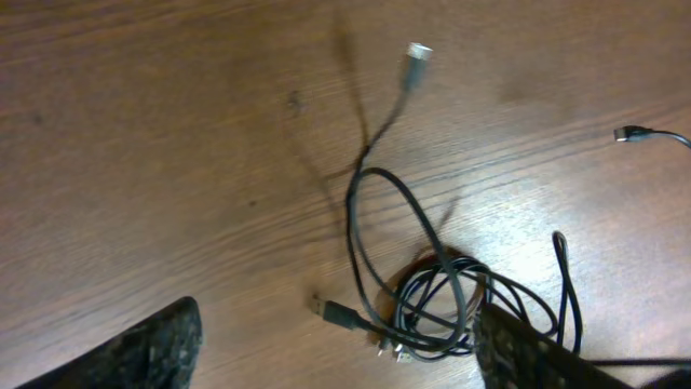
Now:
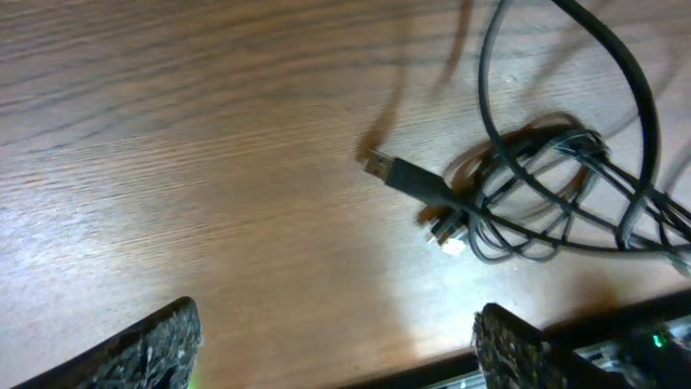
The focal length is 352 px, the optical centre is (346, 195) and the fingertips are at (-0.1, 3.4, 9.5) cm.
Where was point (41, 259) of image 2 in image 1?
out of view
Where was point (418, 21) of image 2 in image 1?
[318, 218]
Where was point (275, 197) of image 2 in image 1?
[259, 335]
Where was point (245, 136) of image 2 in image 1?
[235, 297]
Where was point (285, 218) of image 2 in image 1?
[270, 350]
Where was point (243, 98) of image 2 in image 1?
[231, 275]
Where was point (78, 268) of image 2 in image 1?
out of view
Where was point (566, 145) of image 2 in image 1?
[449, 266]
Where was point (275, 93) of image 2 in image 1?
[249, 269]
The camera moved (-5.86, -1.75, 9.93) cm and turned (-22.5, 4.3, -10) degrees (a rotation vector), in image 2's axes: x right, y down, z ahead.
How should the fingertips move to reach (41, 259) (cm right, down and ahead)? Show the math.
In image 1: out of view, so can't triangulate
Depth ≈ 17.2 cm
Right of the camera ≈ -15.1 cm
Down from the camera ≈ 3.2 cm
Offset = (right, down, depth) − fingertips = (-15.1, 3.2, 17.2) − (-0.1, 3.4, 9.5) = (-15.0, -0.2, 7.7) cm
Would closing now pinch that exact spot? no
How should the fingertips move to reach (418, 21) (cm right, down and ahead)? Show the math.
In image 1: (318, 218)
Lens distortion: small
Without the rotation = (318, 218) rotated by (22.5, -4.3, 10) degrees = (298, 67)
Shift in x = 298 − 418 = -120 px
Pixels from centre = 298 − 346 = -48 px
Depth = (focal length × move right − pixels from centre × move ahead) ÷ shift = (352 × (-5.86) − (-48) × 9.93) ÷ (-120) = (-2062.72 − (-476.64)) ÷ (-120) = -1586.08 ÷ (-120) = 13.2 cm
Right of the camera = (x − centre x) × depth ÷ focal length = (418 − 346) × 13.2 ÷ 352 = 2.7 cm
Down from the camera = (y − centre y) × depth ÷ focal length = (21 − 195) × 13.2 ÷ 352 = -6.5 cm
Offset = (right, down, depth) − fingertips = (2.7, -6.5, 13.2) − (-0.1, 3.4, 9.5) = (2.8, -9.9, 3.7) cm
Would closing now pinch that exact spot? no
